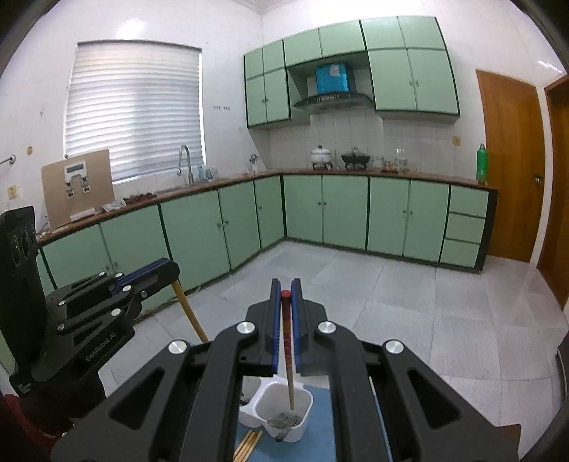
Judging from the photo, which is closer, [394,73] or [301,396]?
[301,396]

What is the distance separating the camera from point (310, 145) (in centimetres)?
245.9

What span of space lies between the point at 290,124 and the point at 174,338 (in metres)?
2.417

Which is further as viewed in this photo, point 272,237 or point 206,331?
point 272,237

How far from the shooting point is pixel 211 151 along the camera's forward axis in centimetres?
207.1

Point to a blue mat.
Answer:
[320,419]

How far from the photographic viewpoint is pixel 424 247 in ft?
5.256

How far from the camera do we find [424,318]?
1.068 m

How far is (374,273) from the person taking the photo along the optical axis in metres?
1.639

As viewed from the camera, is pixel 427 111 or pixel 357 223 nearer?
pixel 427 111

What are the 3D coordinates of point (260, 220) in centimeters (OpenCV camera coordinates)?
(-23.3, -11.2, 205.5)

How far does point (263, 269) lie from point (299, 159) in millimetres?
1481

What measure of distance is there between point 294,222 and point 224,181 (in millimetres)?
900

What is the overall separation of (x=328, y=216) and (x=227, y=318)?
1.321 meters

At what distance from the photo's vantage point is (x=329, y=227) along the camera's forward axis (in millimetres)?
2105

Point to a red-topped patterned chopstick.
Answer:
[289, 355]

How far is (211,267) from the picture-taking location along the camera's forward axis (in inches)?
63.95

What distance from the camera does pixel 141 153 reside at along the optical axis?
1483 mm

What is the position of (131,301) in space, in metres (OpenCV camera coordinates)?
(-0.103, 0.046, 0.114)
